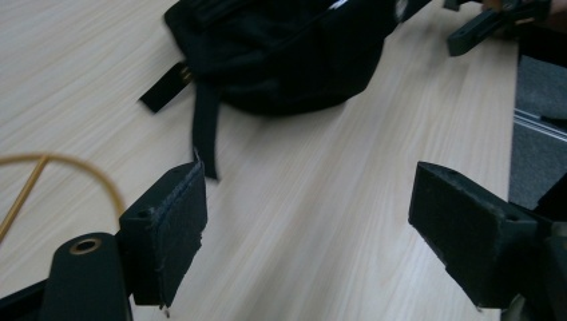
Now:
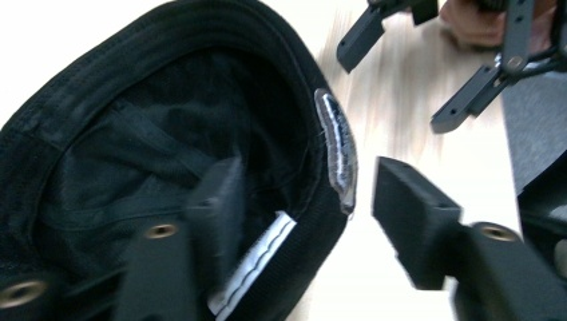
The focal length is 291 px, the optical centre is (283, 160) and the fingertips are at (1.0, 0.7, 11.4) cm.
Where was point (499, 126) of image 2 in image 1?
[511, 86]
